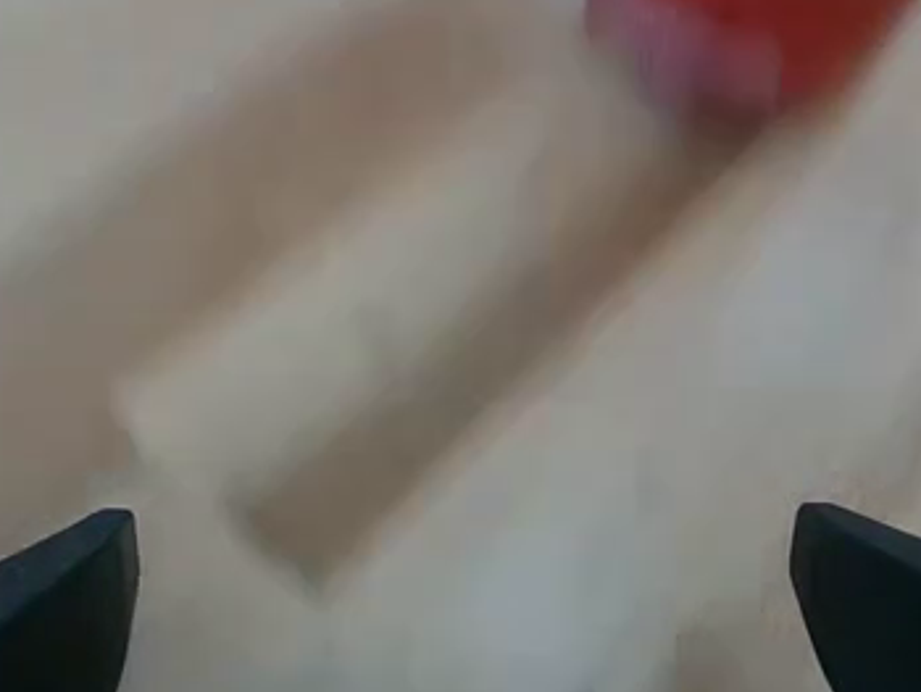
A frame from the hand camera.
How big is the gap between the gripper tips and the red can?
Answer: 119 mm
